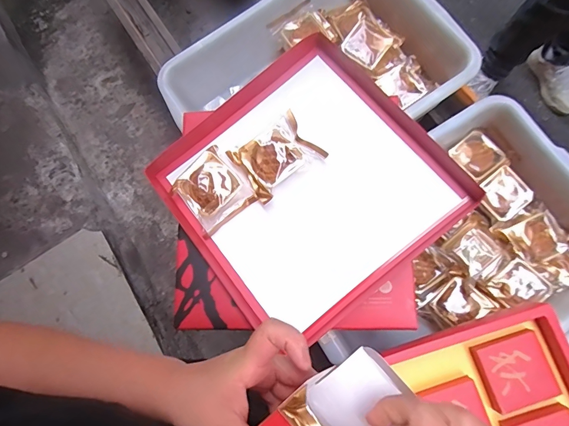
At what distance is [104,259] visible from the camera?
1057mm

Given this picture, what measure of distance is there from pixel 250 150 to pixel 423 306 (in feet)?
1.34

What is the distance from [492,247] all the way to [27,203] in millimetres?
1295

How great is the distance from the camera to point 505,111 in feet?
2.13

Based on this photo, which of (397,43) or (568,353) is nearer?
(568,353)

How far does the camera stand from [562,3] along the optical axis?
96.6 centimetres

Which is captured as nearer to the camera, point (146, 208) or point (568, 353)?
point (568, 353)

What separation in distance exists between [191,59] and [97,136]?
792 millimetres

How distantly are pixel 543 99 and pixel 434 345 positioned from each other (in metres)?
1.31

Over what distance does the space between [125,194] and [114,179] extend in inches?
2.75

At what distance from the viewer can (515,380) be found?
19.73 inches

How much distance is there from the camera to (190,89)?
793 mm

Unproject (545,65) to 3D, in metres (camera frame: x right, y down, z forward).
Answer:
(0.940, -0.534, 1.351)

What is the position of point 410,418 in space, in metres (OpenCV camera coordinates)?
(0.078, 0.127, 0.231)

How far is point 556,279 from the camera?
642mm

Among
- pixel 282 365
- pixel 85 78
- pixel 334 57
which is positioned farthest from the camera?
pixel 85 78

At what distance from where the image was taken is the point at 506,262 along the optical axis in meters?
0.66

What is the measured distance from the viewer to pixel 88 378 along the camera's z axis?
12.37 inches

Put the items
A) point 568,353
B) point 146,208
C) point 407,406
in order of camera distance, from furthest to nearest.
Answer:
1. point 146,208
2. point 568,353
3. point 407,406

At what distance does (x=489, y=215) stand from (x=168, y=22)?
138.9cm

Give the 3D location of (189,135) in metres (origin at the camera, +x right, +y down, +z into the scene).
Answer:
(-0.150, -0.123, 0.592)

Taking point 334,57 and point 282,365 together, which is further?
point 334,57

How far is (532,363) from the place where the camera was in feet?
1.64
